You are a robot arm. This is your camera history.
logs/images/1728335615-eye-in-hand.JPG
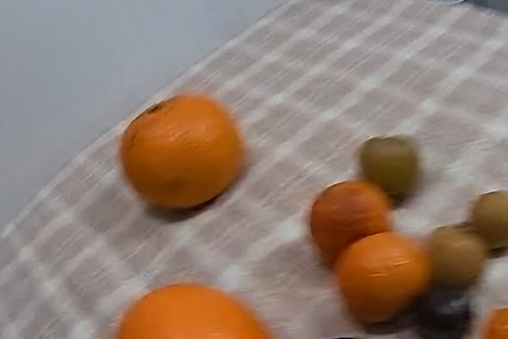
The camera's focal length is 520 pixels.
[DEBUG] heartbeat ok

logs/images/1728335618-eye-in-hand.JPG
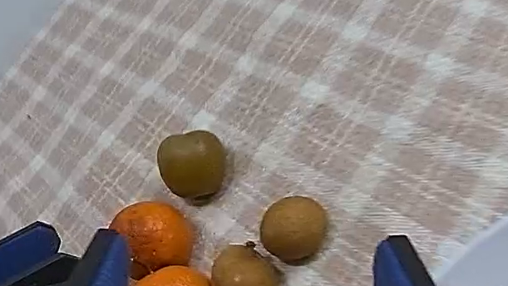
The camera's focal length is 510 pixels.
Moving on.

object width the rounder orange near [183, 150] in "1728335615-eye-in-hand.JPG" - 7 centimetres.
